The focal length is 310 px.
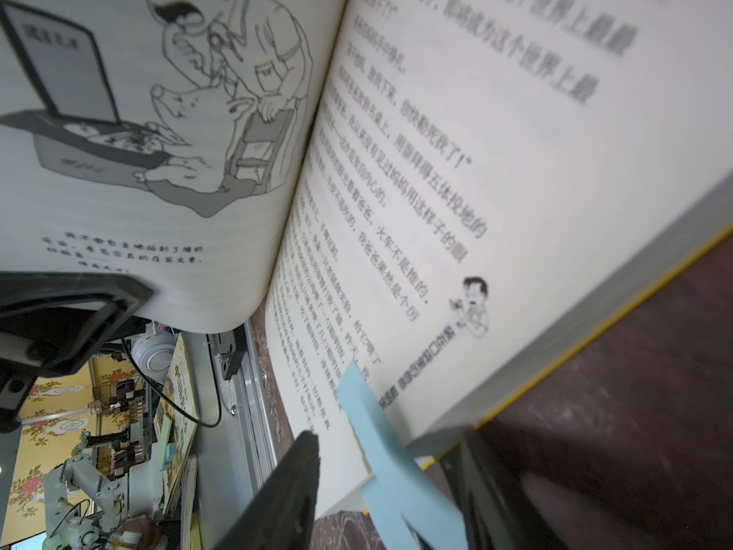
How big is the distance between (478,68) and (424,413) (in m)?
0.081

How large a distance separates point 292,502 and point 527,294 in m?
0.069

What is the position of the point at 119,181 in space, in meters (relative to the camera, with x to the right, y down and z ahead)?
(-0.082, -0.029, 0.109)

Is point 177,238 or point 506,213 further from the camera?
point 177,238

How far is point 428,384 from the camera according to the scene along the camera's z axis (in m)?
0.085

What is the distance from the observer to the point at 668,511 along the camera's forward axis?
5.6cm

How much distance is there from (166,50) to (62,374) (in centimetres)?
16.9

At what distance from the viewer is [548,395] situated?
74mm

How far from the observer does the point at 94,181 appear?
108 mm

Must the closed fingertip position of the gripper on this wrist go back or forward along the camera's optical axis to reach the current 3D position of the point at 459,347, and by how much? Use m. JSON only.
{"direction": "back", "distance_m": 0.020}

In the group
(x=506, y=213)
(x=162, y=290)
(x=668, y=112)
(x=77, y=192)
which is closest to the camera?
(x=668, y=112)

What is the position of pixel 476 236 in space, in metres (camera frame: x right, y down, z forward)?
(0.025, -0.008, 0.069)

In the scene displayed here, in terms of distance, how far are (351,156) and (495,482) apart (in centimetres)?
10.0

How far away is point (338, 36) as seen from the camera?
4.53 inches

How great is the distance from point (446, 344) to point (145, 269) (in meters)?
0.130

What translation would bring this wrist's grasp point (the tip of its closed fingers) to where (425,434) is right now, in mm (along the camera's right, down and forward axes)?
(10, -7, -8)

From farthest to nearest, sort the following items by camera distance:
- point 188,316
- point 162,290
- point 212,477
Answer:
point 212,477 > point 188,316 > point 162,290

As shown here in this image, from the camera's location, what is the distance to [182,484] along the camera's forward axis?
57.6 centimetres

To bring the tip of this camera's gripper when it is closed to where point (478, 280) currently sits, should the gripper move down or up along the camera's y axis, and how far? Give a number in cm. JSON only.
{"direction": "up", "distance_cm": 4.8}

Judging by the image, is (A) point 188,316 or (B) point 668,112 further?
(A) point 188,316

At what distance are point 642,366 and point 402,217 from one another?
0.210 ft

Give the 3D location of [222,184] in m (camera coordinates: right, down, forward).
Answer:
(-0.055, -0.033, 0.123)

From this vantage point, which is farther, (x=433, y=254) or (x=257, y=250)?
(x=257, y=250)

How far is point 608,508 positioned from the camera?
6.4cm

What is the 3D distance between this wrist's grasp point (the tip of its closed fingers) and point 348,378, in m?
0.026

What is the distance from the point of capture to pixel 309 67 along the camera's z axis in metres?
0.112

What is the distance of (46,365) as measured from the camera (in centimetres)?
16.5
